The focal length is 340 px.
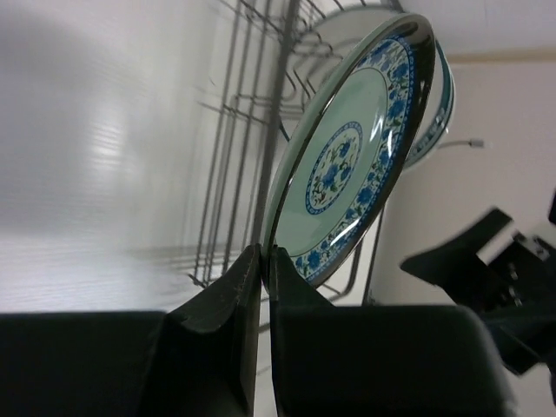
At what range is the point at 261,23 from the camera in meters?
0.399

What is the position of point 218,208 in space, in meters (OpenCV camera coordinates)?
(-0.074, 0.000, 0.405)

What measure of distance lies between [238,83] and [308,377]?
0.398 metres

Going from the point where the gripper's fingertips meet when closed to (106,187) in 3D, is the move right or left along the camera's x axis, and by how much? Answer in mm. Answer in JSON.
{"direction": "left", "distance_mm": 143}

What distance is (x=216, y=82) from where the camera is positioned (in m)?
0.366

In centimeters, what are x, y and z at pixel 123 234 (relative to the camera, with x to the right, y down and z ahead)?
(-14.5, 2.3, 31.2)

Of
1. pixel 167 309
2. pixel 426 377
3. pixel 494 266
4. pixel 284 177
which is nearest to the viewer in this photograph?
pixel 426 377

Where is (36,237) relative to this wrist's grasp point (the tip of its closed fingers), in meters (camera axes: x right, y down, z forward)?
(-0.177, 0.003, 0.103)

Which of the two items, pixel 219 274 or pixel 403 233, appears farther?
pixel 403 233

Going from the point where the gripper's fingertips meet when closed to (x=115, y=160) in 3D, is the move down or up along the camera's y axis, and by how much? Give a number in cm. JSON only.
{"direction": "up", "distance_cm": 6.0}

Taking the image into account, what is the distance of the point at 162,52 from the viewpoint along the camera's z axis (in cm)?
30.8

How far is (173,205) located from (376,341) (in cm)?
34.2

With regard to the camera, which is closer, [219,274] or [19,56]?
[19,56]

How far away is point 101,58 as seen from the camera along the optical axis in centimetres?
26.6

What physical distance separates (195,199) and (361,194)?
210 mm

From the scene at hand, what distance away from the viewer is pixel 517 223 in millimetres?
905

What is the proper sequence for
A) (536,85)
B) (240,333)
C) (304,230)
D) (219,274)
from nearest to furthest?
(240,333) < (304,230) < (219,274) < (536,85)

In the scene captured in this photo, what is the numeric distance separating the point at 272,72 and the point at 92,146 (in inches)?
9.68

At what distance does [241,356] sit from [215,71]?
34.2cm

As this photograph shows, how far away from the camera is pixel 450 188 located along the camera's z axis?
3.282 ft

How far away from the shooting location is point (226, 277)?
0.102 meters

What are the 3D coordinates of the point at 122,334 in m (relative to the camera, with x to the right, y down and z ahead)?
(-0.015, 0.012, 0.032)

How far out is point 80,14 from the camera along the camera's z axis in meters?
0.247

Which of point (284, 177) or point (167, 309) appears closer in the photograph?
point (284, 177)

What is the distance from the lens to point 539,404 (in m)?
0.804

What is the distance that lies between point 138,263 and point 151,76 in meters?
0.176

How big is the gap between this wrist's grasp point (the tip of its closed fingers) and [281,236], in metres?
0.019
